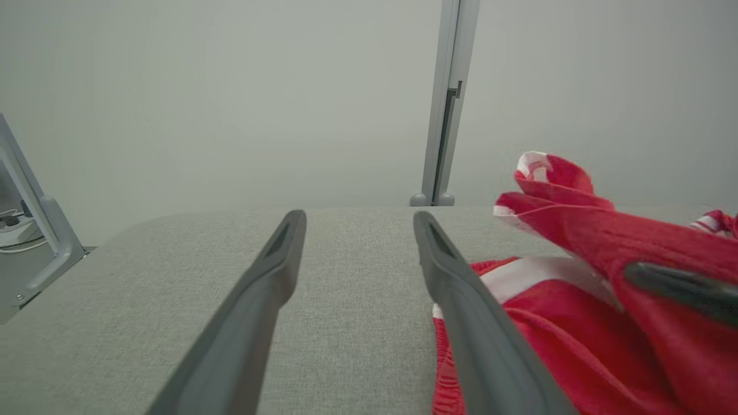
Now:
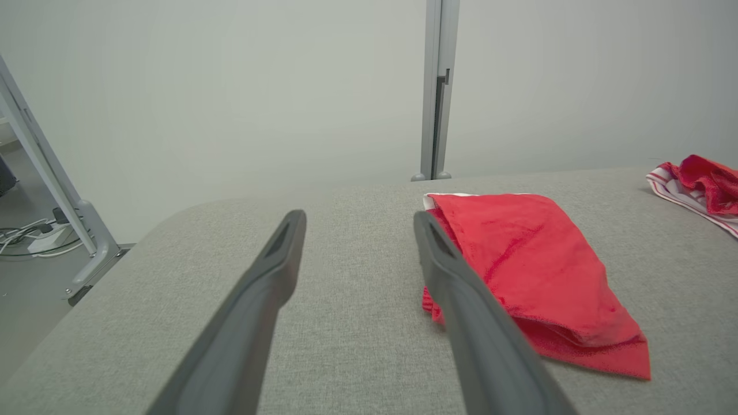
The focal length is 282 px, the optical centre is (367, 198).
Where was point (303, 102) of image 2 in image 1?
[297, 106]
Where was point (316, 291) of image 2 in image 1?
[282, 369]
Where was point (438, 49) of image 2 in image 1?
[451, 58]
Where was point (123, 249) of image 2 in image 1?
[86, 252]
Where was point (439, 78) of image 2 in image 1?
[450, 91]
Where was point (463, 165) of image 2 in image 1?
[468, 187]
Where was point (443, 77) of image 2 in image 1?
[454, 90]
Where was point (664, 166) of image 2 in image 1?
[713, 214]
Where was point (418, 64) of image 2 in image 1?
[427, 73]
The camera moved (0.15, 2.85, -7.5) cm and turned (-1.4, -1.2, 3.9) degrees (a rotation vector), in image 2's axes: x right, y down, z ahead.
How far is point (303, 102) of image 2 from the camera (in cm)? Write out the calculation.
In image 1: (297, 106)
Lens distortion: small
Corrected for the turn = (297, 106) rotated by (1.4, 1.2, -3.9) degrees = (296, 104)
Disparity in x = 296 - 303 = -7 px, too small to triangulate
Depth by eye ≈ 68.9 cm
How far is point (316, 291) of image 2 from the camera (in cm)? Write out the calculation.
In image 1: (282, 369)
Lens distortion: small
Corrected for the turn = (282, 369) rotated by (1.4, 1.2, -3.9) degrees = (301, 364)
Disparity in y = 364 - 291 = 73 px
Pixels from centre = 364 - 198 = 166 px
Depth = (focal length · move down - pixels from centre · move ahead) / disparity = (282 · 2.85 - 166 · (-7.5)) / 73 = (803.7 - (-1245)) / 73 = 2048.7 / 73 = 28.1 cm
